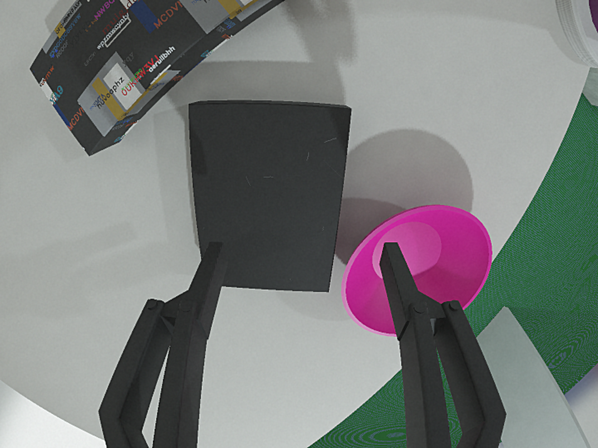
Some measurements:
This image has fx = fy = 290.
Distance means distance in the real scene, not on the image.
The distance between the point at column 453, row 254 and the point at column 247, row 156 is 0.157 m.
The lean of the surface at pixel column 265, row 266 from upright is 90 deg.
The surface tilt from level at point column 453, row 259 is 46 deg.
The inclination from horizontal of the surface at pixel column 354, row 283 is 54 deg.
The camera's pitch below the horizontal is 62 deg.
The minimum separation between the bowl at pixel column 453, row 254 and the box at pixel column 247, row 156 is 0.009 m.
